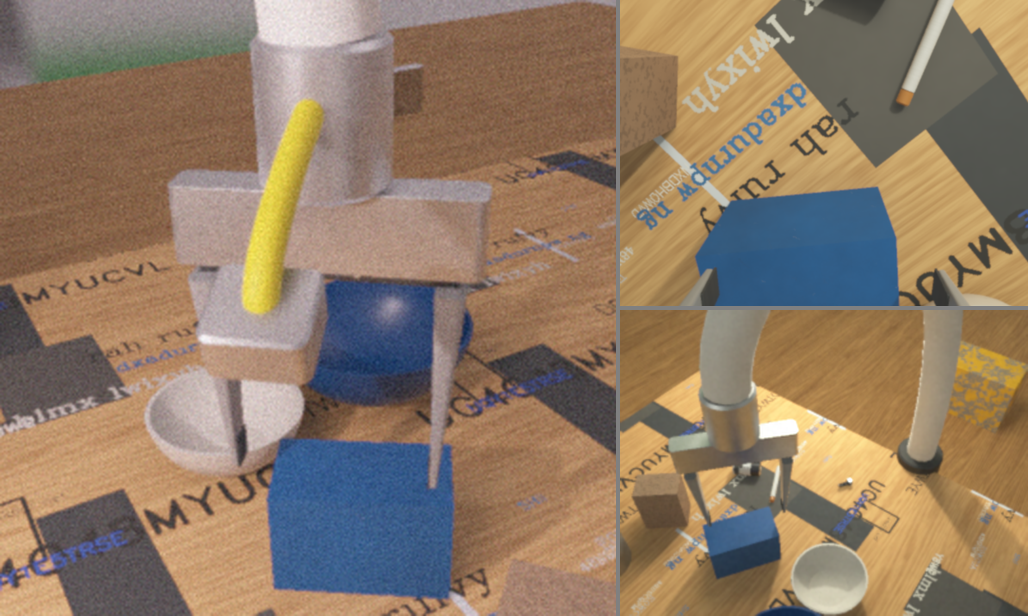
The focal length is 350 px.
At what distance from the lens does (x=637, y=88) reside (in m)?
0.178

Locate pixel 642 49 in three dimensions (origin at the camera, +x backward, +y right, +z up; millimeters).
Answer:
(-221, -112, 64)

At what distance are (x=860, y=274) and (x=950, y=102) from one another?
0.125 meters

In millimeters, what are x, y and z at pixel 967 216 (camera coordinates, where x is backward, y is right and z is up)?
(-250, 105, -47)

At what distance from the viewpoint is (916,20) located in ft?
0.700

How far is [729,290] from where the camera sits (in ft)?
0.613

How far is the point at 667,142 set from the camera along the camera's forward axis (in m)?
0.237

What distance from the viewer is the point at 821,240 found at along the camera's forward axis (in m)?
0.183

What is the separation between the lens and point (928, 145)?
235 millimetres

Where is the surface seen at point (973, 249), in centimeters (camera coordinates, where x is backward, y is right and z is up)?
(-25.8, 11.4, -7.4)

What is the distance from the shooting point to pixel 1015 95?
0.738 feet

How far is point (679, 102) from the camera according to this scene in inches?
9.03

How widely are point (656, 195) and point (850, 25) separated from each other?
17.6cm

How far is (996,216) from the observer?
0.250m
